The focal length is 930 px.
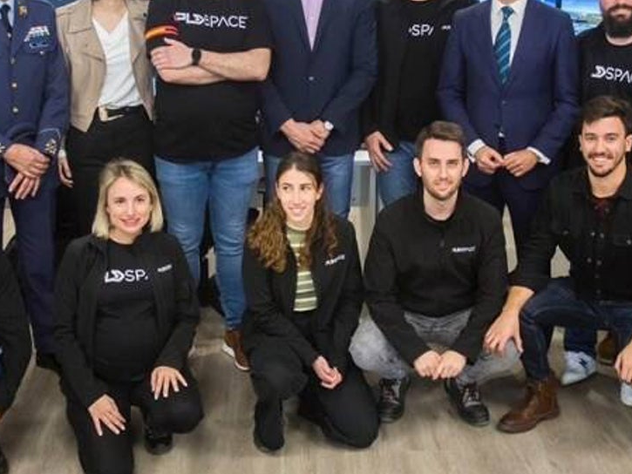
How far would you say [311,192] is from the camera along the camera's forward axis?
2.98m

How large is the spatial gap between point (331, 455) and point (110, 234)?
982mm

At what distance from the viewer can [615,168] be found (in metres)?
3.03

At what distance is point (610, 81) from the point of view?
127 inches

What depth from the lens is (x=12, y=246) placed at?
3686mm

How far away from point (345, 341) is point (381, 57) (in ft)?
3.58

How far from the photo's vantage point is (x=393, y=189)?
3.58 metres

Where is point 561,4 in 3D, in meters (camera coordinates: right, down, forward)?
(1.80, -1.70, 6.76)

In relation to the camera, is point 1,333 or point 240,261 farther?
point 240,261

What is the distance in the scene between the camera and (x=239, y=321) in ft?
11.9

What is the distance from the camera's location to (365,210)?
16.1 ft

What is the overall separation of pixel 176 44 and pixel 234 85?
248mm

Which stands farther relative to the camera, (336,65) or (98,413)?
(336,65)

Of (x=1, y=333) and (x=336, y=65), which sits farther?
(x=336, y=65)

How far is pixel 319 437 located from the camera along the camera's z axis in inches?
122

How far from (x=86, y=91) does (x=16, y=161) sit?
36 cm

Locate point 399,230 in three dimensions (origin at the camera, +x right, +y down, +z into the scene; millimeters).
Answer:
(279, -22, 3117)

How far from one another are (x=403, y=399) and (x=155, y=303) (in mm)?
940

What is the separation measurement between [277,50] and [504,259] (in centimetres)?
109

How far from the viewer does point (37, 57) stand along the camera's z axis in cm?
307

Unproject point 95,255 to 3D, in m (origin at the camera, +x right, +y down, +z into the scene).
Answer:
(-0.68, 0.06, 2.90)
